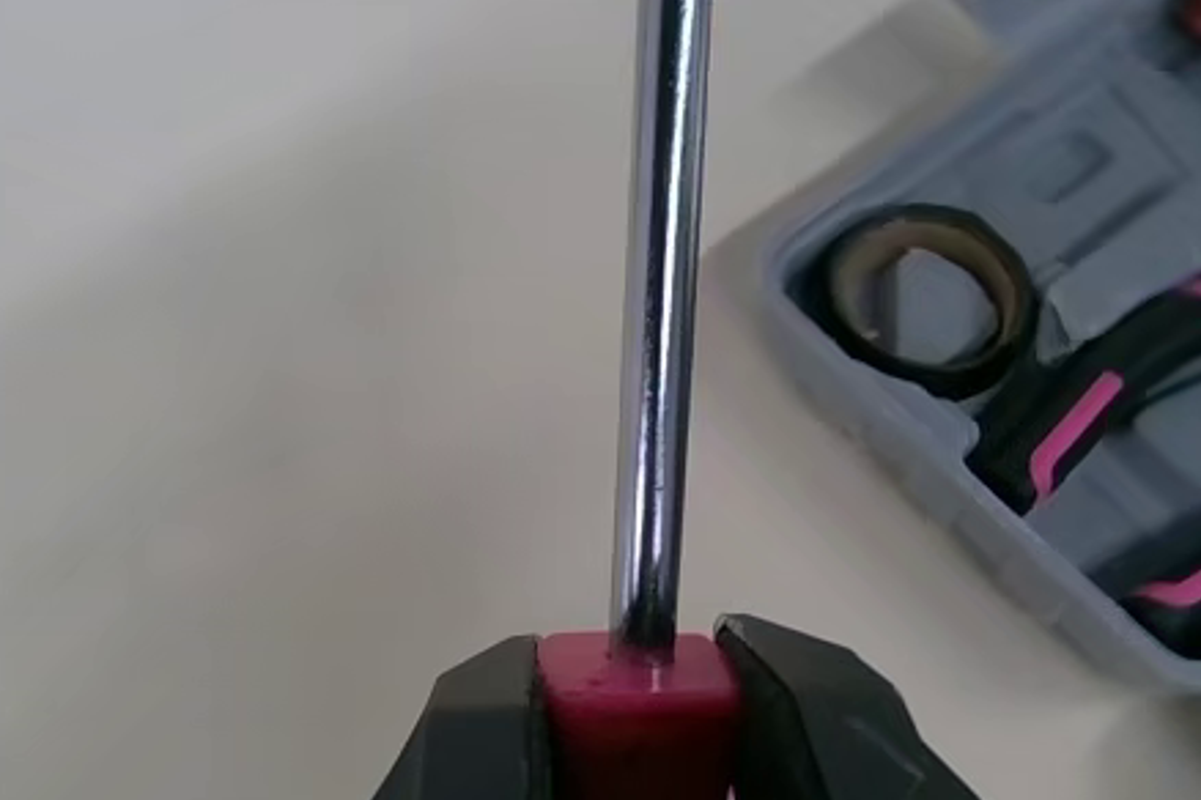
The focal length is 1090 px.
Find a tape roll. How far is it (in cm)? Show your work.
Location: (955, 236)
Opposite edges: (850, 228), (1005, 368)
Span in the image = √((1005 − 850)² + (368 − 228)²) = 209 px
Real span ≈ 4.2 cm
Distance from the camera = focal length × real span / span in the image = 1090 × 4.2 / 209 = 21.9 cm
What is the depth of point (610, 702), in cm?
8.7
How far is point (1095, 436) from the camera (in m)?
0.196
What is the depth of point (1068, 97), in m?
0.239
